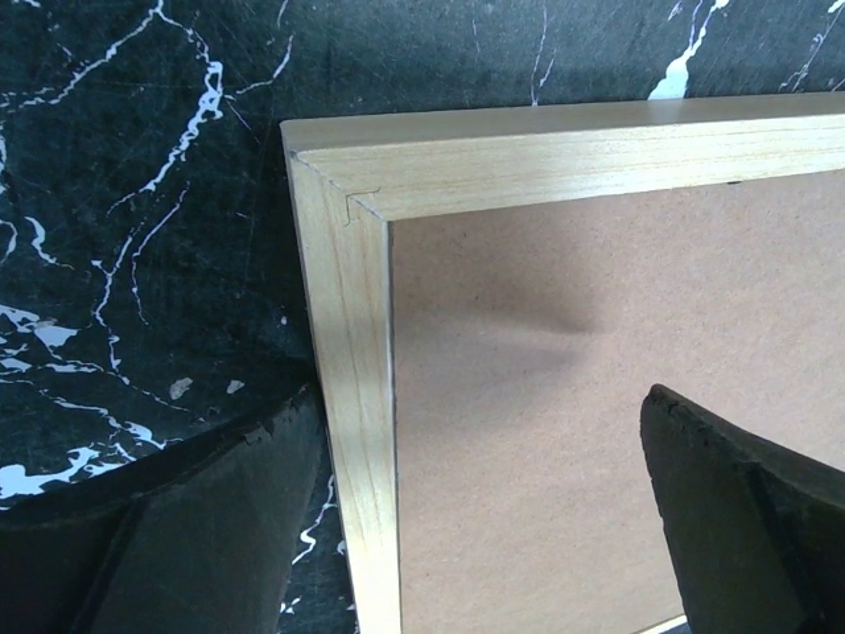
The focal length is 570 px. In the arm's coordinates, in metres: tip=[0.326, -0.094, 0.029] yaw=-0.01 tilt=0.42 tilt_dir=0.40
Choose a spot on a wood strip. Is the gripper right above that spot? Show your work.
Wood strip: at (436, 164)
Going straight down, the gripper lands at: (470, 371)
Offset right in the picture ≈ -0.007 m
Offset up in the picture ≈ 0.062 m
Picture right, in the arm's axes = (cos(yaw), sin(yaw)) = (cos(-0.01), sin(-0.01)) = (1.000, -0.010)
Picture up, in the arm's axes = (-sin(yaw), cos(yaw)) = (0.010, 1.000)
Move = offset right × picture right + offset up × picture up = -0.007 × (1.000, -0.010) + 0.062 × (0.010, 1.000) = (-0.006, 0.062) m
Goal = tip + move = (0.326, -0.094) + (-0.006, 0.062) = (0.320, -0.032) m
Length of the move = √((-0.006)² + 0.062²) = 0.062 m
Lined up (within 0.02 m)? 0.062 ≥ 0.02, so no
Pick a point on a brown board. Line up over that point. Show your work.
Brown board: at (832, 300)
Going straight down, the gripper lands at: (470, 371)
Offset right in the picture ≈ 0.134 m
Offset up in the picture ≈ -0.013 m (as if seen from straight overhead; perspective puts the point's pixel above the landing spot)
Picture right, in the arm's axes = (cos(yaw), sin(yaw)) = (cos(-0.01), sin(-0.01)) = (1.000, -0.010)
Picture up, in the arm's axes = (-sin(yaw), cos(yaw)) = (0.010, 1.000)
Move = offset right × picture right + offset up × picture up = 0.134 × (1.000, -0.010) + (-0.013) × (0.010, 1.000) = (0.134, -0.014) m
Goal = tip + move = (0.326, -0.094) + (0.134, -0.014) = (0.460, -0.108) m
Length of the move = √(0.134² + (-0.014)²) = 0.135 m
Already lined up (within 0.02 m)? 0.135 ≥ 0.02, so no
